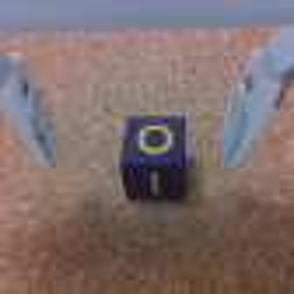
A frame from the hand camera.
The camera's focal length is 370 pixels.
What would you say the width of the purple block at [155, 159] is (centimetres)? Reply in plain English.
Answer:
The breadth of the purple block at [155, 159] is about 3 centimetres.
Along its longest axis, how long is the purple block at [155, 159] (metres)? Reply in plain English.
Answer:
The physical length of the purple block at [155, 159] comes to roughly 0.04 metres.
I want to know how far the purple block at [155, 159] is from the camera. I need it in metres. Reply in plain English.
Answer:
Along the camera's viewing axis, the purple block at [155, 159] is 0.18 metres out.
